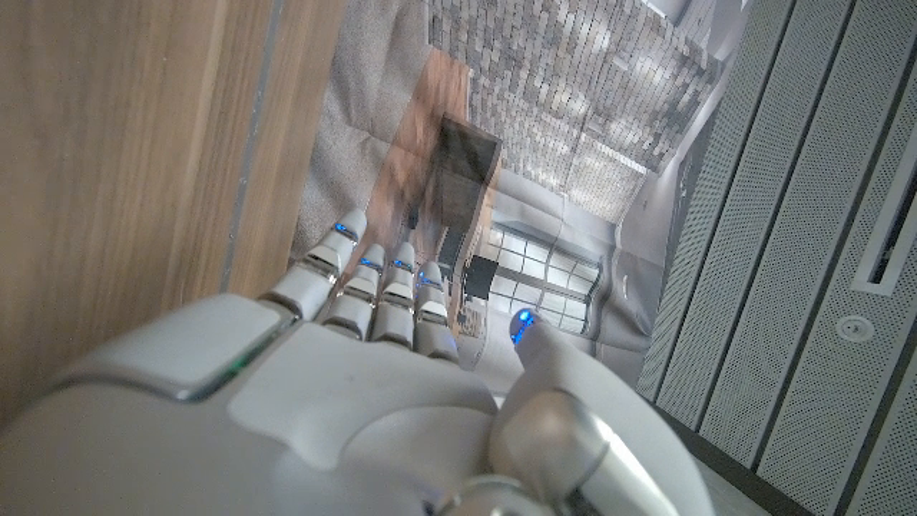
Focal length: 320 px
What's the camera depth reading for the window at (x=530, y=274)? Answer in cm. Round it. 66
